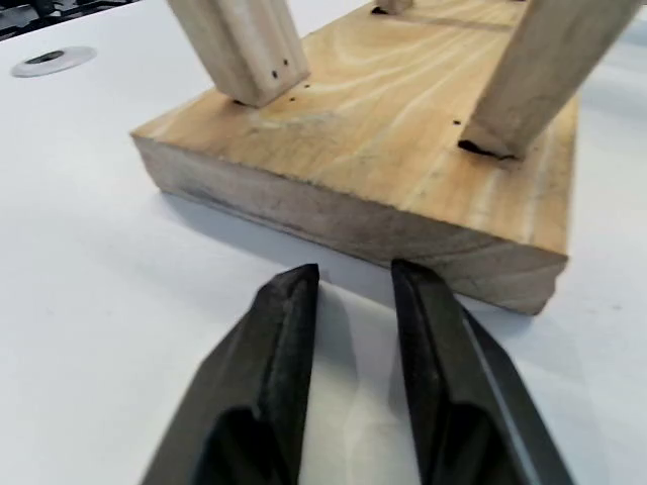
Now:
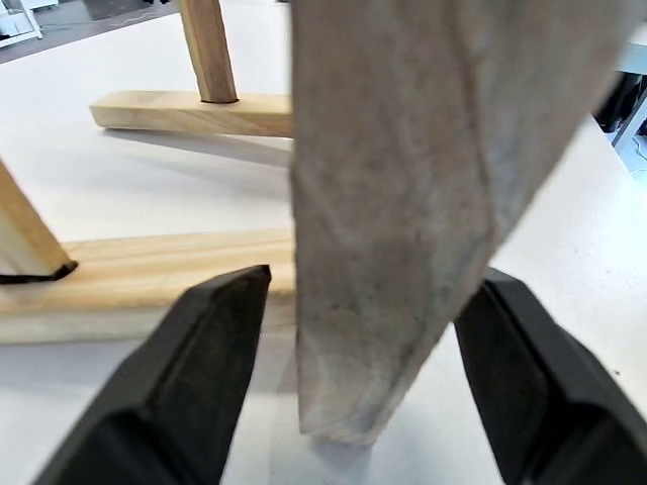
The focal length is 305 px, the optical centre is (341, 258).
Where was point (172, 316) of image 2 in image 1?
on the gripper
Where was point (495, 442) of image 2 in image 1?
on the gripper
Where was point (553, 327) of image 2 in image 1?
on the gripper
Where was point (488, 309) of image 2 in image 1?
on the gripper
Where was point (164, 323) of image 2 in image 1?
on the gripper
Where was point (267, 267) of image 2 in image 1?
on the gripper
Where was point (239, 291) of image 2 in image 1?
on the gripper
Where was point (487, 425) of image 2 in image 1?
on the gripper
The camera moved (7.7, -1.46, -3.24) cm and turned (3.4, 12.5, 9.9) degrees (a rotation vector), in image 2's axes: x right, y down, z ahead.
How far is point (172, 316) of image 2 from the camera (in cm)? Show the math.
In image 1: it moves with the camera, so can't triangulate
Depth ≈ 6.4 cm
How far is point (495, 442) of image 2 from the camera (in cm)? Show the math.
In image 1: it moves with the camera, so can't triangulate
Depth ≈ 6.7 cm
